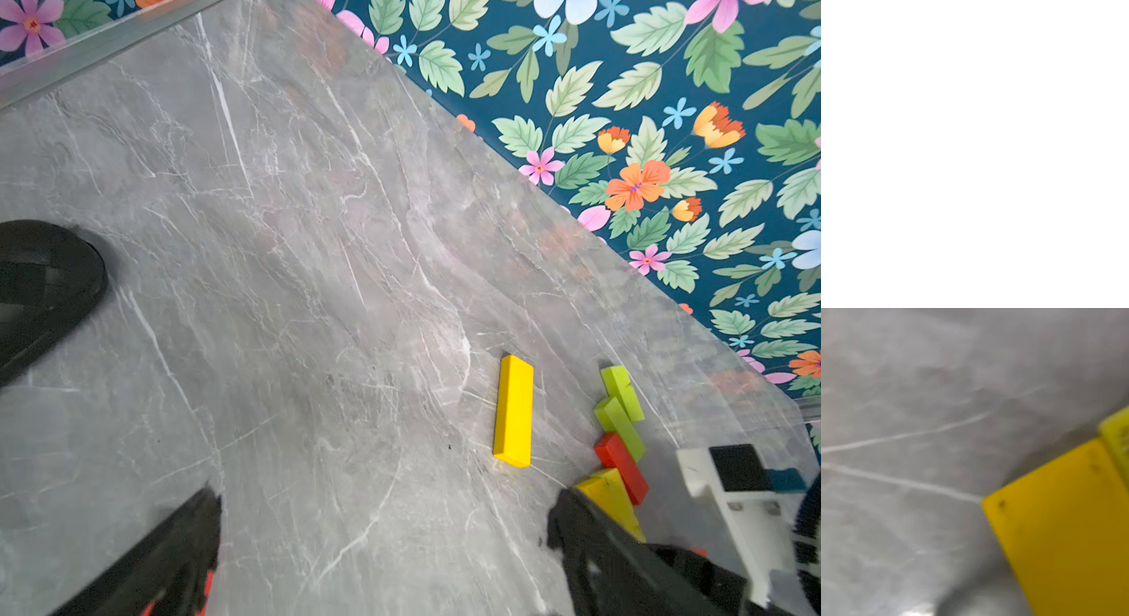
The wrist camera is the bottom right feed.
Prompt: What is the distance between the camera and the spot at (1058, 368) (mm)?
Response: 92 millimetres

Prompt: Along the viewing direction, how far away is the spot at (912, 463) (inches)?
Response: 4.0 inches

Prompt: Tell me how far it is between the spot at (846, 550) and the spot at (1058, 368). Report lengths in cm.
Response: 8.1 centimetres

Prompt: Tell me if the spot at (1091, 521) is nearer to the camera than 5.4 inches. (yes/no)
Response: Yes

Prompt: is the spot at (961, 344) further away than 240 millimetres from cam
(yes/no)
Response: No

